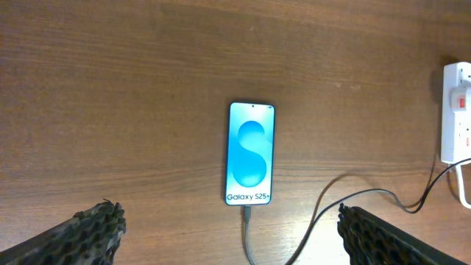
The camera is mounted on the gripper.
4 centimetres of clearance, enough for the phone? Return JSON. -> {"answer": false}
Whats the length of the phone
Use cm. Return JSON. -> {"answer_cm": 15.7}
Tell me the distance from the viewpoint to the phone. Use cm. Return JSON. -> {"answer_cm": 37.0}
